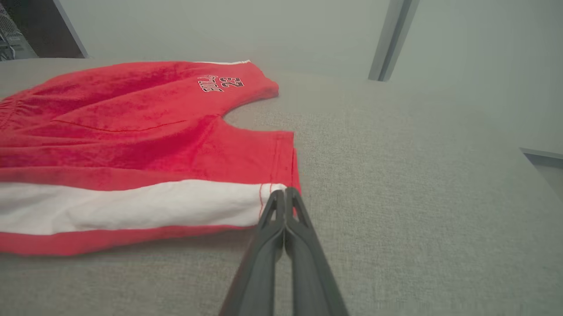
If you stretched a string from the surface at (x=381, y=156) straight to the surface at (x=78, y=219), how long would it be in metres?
0.256
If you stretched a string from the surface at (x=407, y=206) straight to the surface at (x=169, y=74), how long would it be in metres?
0.315
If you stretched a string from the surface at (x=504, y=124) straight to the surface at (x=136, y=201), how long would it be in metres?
0.945
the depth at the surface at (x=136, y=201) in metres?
0.136
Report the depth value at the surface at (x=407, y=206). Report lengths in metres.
0.186
